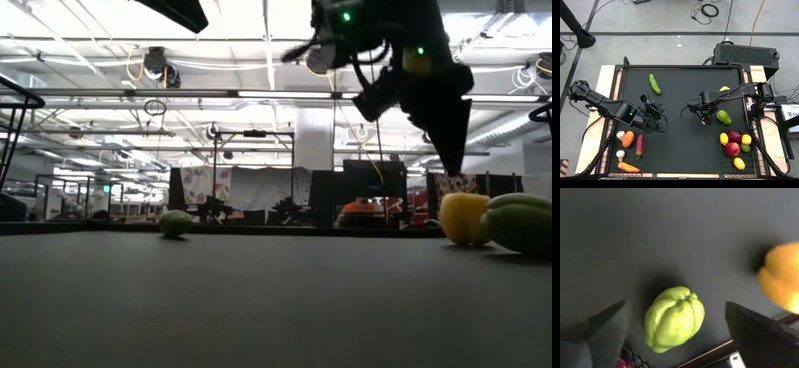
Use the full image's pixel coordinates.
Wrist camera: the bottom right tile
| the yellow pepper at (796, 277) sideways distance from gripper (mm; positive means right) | +126 |
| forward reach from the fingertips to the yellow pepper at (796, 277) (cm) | 6 |
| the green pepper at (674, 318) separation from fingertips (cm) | 4 |
